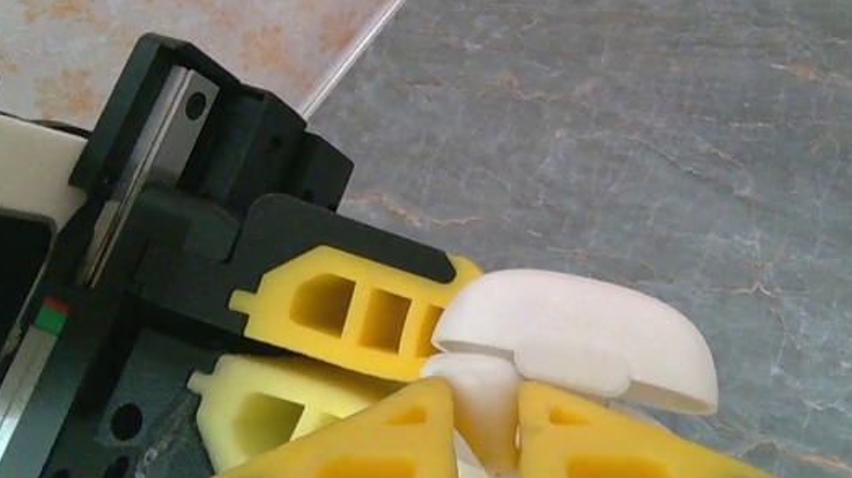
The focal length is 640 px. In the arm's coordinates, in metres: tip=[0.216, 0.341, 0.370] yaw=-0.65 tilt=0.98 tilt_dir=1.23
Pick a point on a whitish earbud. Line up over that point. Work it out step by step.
Whitish earbud: at (493, 408)
Where the gripper would land: (493, 414)
Gap right in the picture ~ 0.001 m
Gap up in the picture ~ 0.001 m
Picture right, in the arm's axes = (cos(yaw), sin(yaw)) = (cos(-0.65), sin(-0.65)) = (0.796, -0.605)
Picture up, in the arm's axes = (-sin(yaw), cos(yaw)) = (0.605, 0.796)
Move = gap right * picture right + gap up * picture up = 0.001 * (0.796, -0.605) + 0.001 * (0.605, 0.796) = (0.001, 0.000) m
Target = tip + move = (0.216, 0.341) + (0.001, 0.000) = (0.217, 0.341) m
Distance to move = sqrt(0.001**2 + 0.000**2) = 0.001 m
Lined up to begin with (within 0.02 m)? 0.001 < 0.02, so yes
